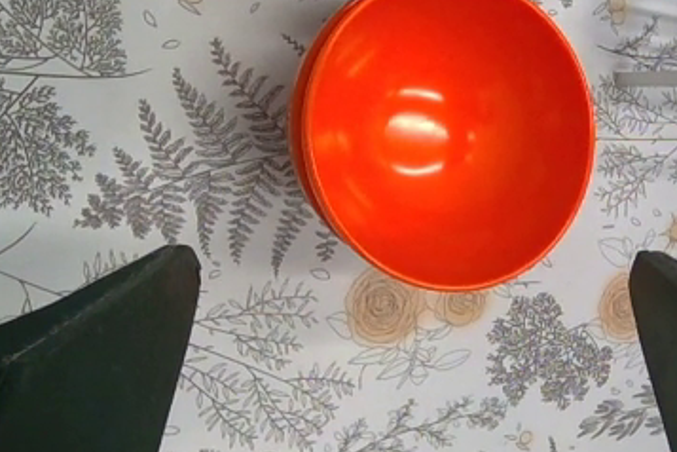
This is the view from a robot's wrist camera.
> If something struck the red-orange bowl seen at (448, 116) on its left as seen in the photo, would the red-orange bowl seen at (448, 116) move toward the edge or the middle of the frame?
the edge
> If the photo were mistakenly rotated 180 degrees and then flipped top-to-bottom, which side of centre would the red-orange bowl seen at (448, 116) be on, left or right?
left
